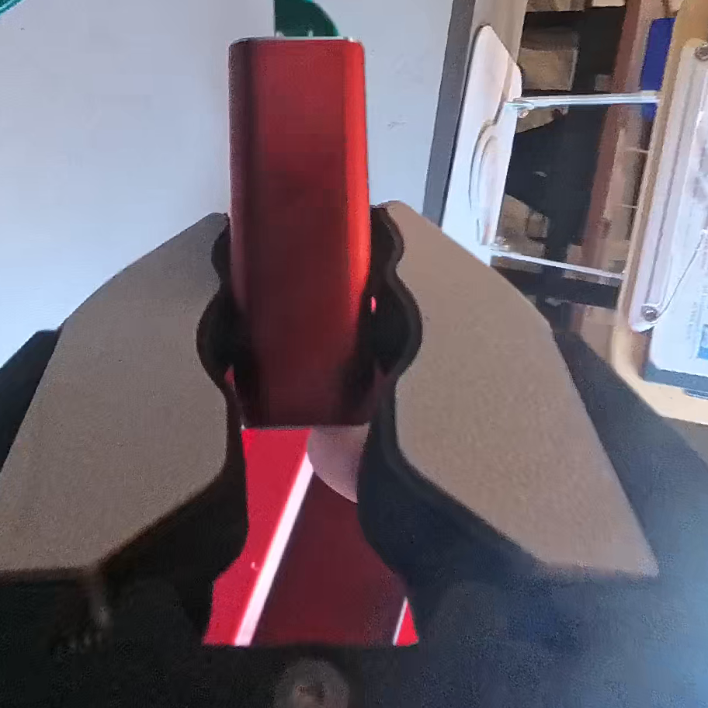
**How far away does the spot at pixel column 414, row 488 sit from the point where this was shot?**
around 7.4 cm

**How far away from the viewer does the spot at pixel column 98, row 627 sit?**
around 6.8 cm

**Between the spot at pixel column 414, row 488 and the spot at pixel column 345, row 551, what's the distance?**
around 30.0 cm

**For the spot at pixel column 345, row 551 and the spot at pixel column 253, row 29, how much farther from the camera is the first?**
around 11.3 cm

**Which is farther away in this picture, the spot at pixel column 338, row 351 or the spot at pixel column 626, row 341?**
the spot at pixel column 626, row 341

